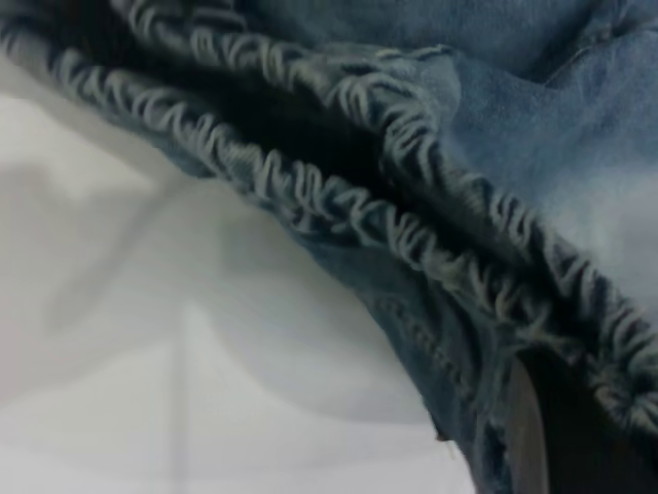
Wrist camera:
the spot at (83, 296) vs the spot at (372, 355) closest:
The spot at (83, 296).
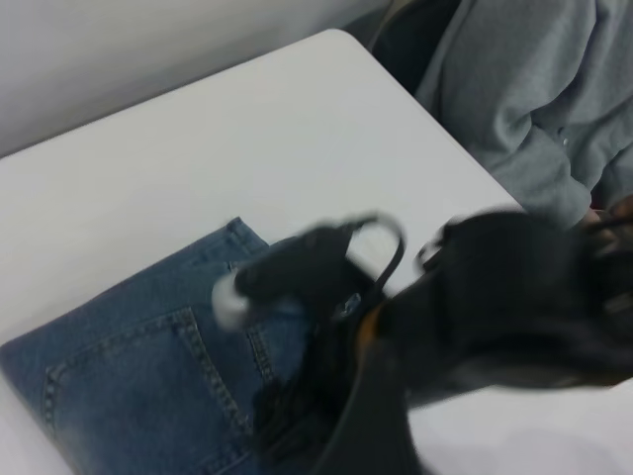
the spot at (348, 67) vs the spot at (77, 236) closest:
The spot at (77, 236).
